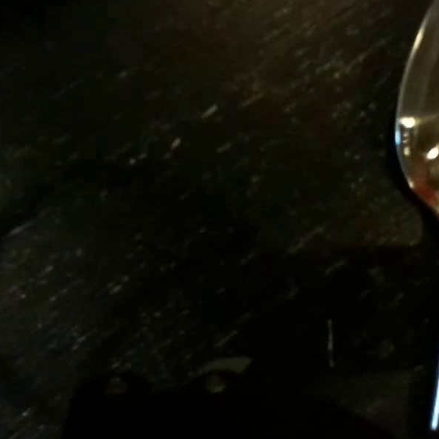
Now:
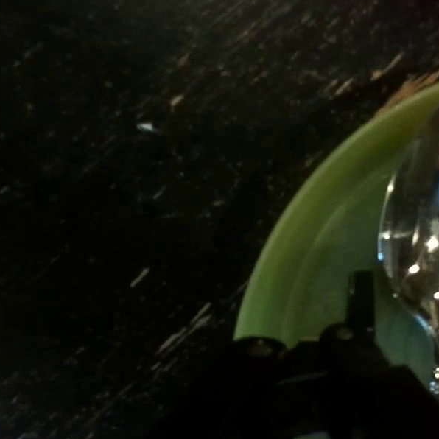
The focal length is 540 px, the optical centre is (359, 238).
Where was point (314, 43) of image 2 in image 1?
out of view
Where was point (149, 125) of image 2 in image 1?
out of view
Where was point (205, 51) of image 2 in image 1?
out of view
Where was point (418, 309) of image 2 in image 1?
moved
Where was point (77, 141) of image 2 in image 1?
out of view
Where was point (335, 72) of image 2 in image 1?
out of view
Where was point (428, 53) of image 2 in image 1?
out of view
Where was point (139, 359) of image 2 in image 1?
out of view
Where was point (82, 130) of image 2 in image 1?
out of view
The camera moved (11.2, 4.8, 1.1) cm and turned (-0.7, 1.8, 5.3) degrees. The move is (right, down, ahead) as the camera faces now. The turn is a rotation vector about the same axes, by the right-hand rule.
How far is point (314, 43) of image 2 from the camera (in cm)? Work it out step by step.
Match in image 1: out of view, so can't triangulate
Depth by eye ≈ 16.1 cm
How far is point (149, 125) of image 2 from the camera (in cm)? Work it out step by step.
Match in image 1: out of view, so can't triangulate
Depth by eye ≈ 15.4 cm
